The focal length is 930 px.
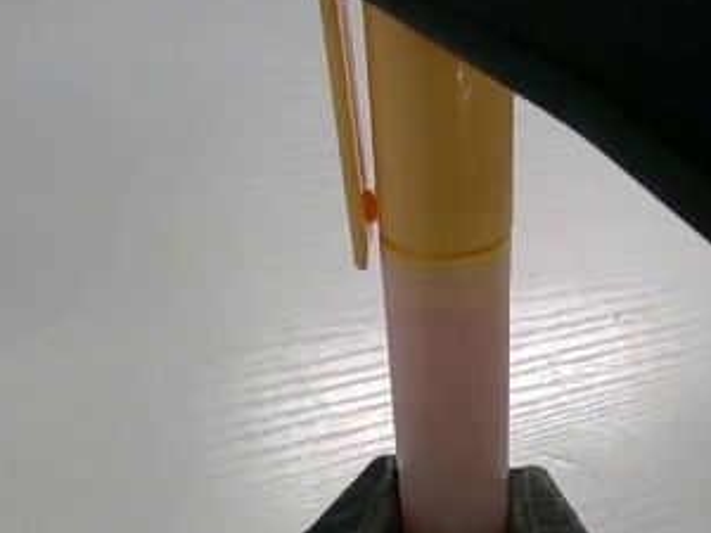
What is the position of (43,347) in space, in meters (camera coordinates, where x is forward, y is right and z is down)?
(0.283, -0.089, 0.024)

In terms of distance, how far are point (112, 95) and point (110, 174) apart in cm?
2.9

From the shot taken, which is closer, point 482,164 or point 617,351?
point 482,164

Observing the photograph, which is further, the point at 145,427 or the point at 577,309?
the point at 577,309

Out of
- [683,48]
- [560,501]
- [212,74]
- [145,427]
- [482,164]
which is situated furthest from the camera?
[212,74]

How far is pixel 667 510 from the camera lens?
0.280 metres

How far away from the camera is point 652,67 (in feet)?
0.207

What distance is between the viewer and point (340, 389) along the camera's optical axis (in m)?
0.287

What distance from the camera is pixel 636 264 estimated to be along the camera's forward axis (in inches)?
12.62

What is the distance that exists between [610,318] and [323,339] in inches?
3.84

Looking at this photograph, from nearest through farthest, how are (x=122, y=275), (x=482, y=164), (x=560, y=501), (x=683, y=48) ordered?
(x=683, y=48)
(x=482, y=164)
(x=560, y=501)
(x=122, y=275)

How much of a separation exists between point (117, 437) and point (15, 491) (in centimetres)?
3.0

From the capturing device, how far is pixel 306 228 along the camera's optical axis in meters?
0.311

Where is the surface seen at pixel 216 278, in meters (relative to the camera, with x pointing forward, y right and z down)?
(0.299, -0.042, 0.004)

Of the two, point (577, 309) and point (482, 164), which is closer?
point (482, 164)

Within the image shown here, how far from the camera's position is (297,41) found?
344mm

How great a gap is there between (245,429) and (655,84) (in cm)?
22.9

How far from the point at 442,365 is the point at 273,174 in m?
0.217

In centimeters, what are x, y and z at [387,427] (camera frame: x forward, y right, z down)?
(28.3, 1.0, 4.9)

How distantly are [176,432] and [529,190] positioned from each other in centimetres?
14.6

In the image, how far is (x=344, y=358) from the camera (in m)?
0.291

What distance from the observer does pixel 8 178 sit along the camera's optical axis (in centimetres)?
30.6

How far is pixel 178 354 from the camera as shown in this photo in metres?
0.286
